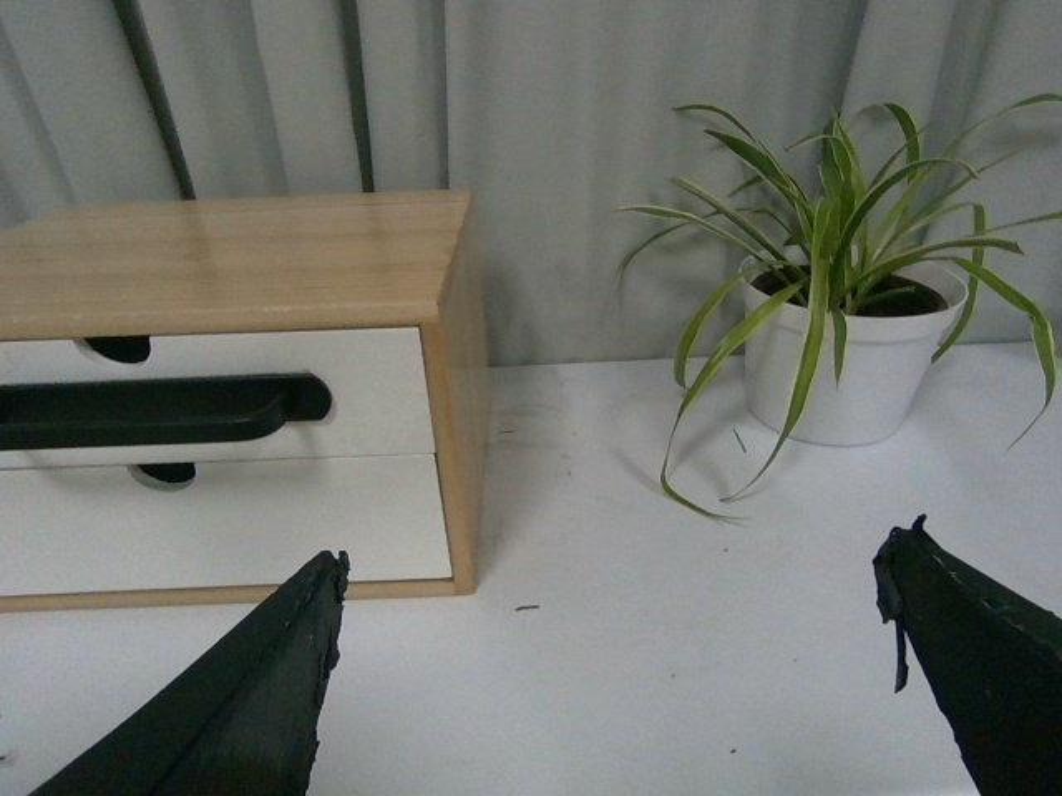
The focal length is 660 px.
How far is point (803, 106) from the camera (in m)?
0.59
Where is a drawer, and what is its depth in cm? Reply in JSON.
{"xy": [87, 529], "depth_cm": 40.9}
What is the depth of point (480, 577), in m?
0.46
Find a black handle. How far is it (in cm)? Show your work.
Pixel: (226, 407)
Edges: (164, 380), (166, 443)
Size in pixels = sqrt((166 - 164)^2 + (443 - 380)^2) = 63 px
Physical size: about 3.5 cm
Distance = focal length * physical size / size in pixels = 660 * 3.5 / 63 = 36.7 cm
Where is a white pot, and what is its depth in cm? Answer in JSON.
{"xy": [860, 410], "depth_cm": 55.3}
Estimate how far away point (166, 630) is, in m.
0.43
